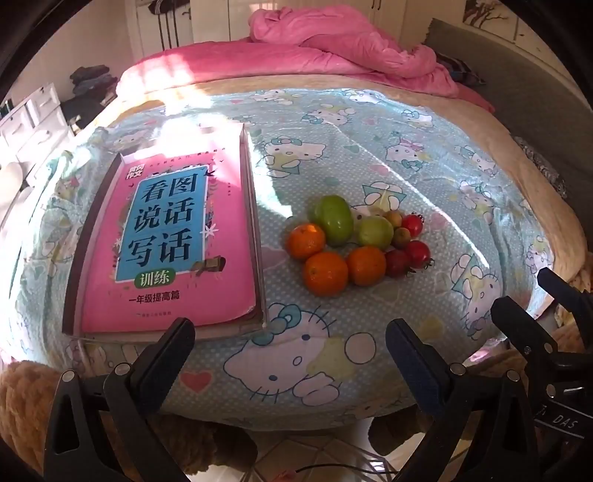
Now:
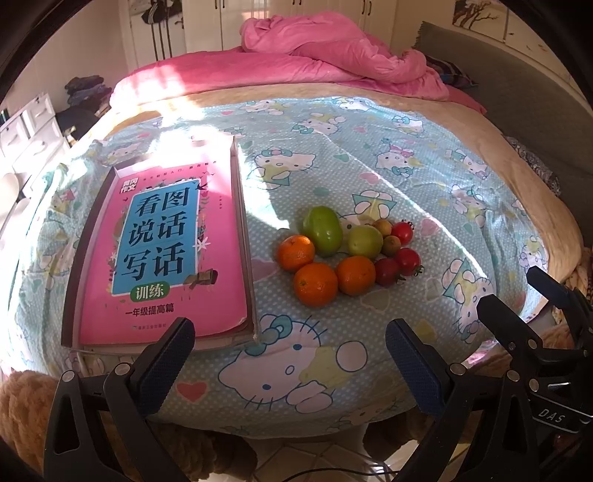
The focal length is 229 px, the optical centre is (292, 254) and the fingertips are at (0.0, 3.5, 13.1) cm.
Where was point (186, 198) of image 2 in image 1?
[194, 185]
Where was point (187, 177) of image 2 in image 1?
[195, 163]
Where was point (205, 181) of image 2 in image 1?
[213, 167]
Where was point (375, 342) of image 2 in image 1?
[383, 335]
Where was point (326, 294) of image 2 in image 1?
[336, 284]
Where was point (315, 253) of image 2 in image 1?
[325, 242]
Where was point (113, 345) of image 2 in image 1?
[116, 333]
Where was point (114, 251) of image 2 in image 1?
[119, 238]
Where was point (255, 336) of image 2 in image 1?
[264, 325]
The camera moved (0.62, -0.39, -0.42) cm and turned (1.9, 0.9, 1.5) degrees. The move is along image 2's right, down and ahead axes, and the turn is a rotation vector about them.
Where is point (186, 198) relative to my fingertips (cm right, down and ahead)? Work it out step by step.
In image 1: (194, 185)
Lens distortion: too large to triangulate
Depth ≈ 27.1 cm
Right of the camera ≈ -13.8 cm
Down from the camera ≈ -7.2 cm
Offset = (right, down, depth) − fingertips = (-13.8, -7.2, 27.1) − (0.0, 3.5, 13.1) = (-13.8, -10.7, 14.0) cm
Between the fingers? no
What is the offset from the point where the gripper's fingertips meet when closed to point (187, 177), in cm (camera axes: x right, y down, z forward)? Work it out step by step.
In image 1: (195, 163)
Lens distortion: too large to triangulate
Depth ≈ 29.4 cm
Right of the camera ≈ -15.1 cm
Down from the camera ≈ -11.2 cm
Offset = (right, down, depth) − fingertips = (-15.1, -11.2, 29.4) − (0.0, 3.5, 13.1) = (-15.1, -14.7, 16.3) cm
Between the fingers? no
